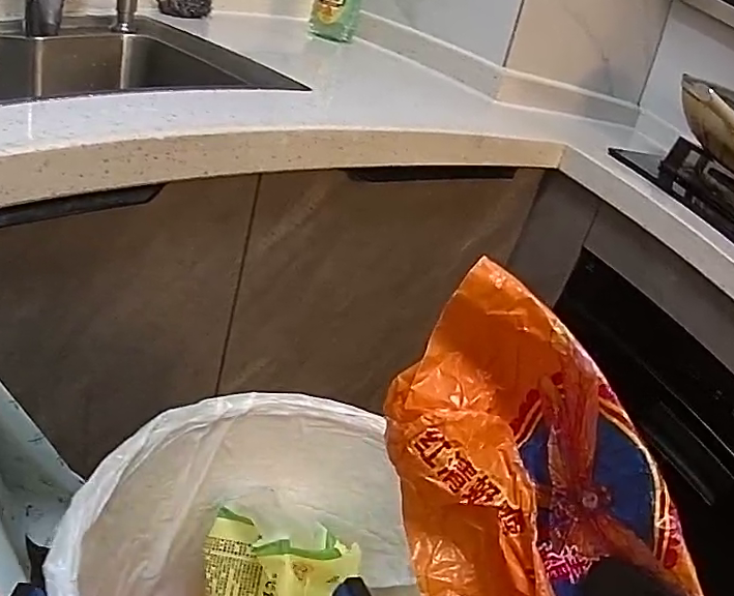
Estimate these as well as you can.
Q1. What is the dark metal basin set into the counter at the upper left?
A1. It is a kitchen sink.

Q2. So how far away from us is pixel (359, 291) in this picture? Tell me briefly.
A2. Its depth is about 76.4 centimeters.

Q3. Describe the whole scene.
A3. This is a kitchen corner with a speckled white countertop, brown cabinets, a metal sink on the left and a stove on the right. In front of the cabinets is a bin with a white liner holding some yellow and green packaging. A crinkled orange plastic bag with printed characters is beside the bin.

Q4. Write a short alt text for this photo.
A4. An orange plastic bag is held beside a lined trash bin in a kitchen with a pale countertop.

